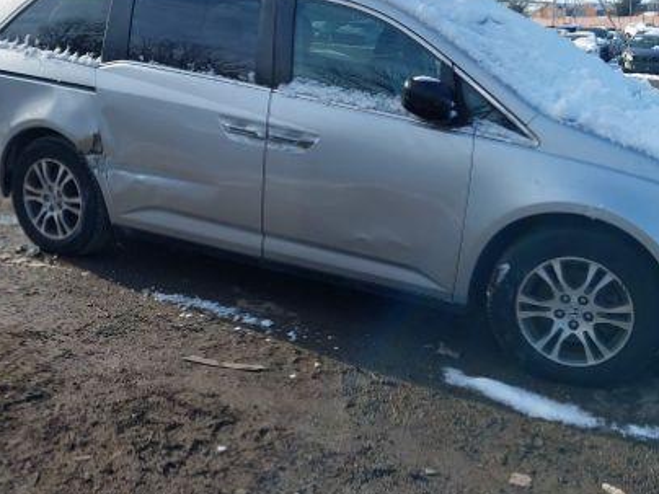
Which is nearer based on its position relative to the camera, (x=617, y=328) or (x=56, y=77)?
(x=617, y=328)

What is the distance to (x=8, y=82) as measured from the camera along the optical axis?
17.1ft

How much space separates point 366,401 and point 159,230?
174 cm

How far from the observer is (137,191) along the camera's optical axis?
187 inches

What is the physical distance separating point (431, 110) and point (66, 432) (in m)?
2.00

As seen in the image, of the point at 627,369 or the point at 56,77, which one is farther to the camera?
the point at 56,77

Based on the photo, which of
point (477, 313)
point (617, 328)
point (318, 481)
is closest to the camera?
point (318, 481)

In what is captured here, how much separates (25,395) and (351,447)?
1381mm

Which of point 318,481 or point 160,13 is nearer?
point 318,481

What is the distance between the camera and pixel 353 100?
4.07m

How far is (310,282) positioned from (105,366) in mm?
1407

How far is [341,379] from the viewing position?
12.6 ft

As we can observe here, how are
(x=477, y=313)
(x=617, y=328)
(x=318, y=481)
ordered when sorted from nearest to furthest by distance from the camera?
(x=318, y=481) < (x=617, y=328) < (x=477, y=313)

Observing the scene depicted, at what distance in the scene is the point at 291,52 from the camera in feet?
14.0

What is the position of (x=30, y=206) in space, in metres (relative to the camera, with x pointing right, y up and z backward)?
(-1.81, 0.25, -5.29)

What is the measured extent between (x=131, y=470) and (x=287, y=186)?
1621mm

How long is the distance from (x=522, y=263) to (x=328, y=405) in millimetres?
1042

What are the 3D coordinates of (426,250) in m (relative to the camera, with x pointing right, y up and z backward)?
(0.45, -0.01, -3.94)

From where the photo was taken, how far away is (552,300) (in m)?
3.76

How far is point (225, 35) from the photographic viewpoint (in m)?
4.45

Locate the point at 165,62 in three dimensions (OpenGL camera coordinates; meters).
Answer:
(-0.89, 1.00, -4.63)

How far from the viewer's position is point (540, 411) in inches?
141

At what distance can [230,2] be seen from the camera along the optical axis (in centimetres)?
446
